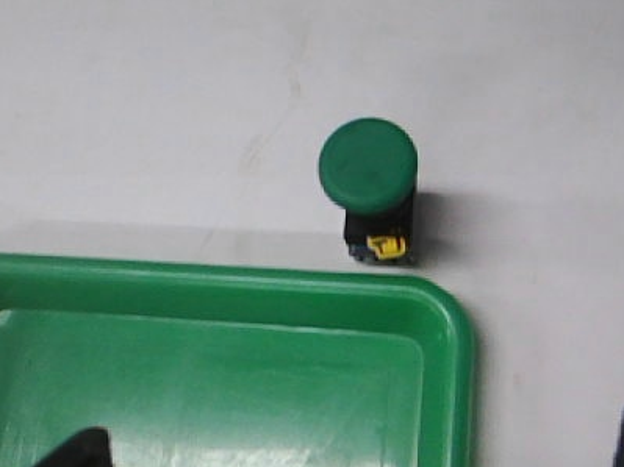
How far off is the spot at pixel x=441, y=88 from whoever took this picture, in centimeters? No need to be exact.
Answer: around 39 cm
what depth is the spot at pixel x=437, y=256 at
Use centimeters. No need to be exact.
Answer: around 36 cm
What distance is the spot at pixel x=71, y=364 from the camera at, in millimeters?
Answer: around 372 mm
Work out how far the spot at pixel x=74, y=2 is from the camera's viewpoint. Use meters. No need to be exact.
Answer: around 0.45 m
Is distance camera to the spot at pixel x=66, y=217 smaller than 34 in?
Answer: yes
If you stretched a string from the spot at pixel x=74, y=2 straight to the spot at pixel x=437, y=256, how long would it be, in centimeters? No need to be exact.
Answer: around 25 cm
